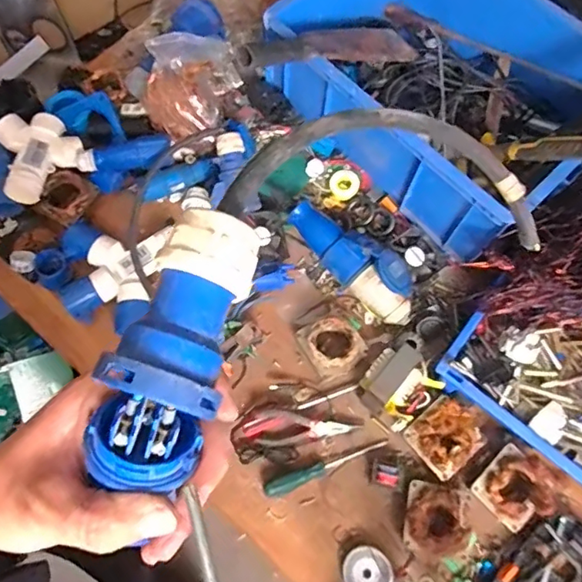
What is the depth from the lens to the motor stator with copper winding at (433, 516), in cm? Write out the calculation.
Edges: (433, 482), (433, 563)
Physical span across the view: about 10.4 cm
Apparent span = 563 - 482 = 81 px
Focal length: about 540 px
Distance = focal length * physical span / apparent span = 540 * 10.4 / 81 = 69.3 cm
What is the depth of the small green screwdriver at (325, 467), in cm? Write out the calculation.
Edges: (267, 496), (384, 438)
Physical span across the view: about 17.9 cm
Apparent span = sqrt((384 - 267)^2 + (496 - 438)^2) = 131 px
Distance = focal length * physical span / apparent span = 540 * 17.9 / 131 = 73.8 cm
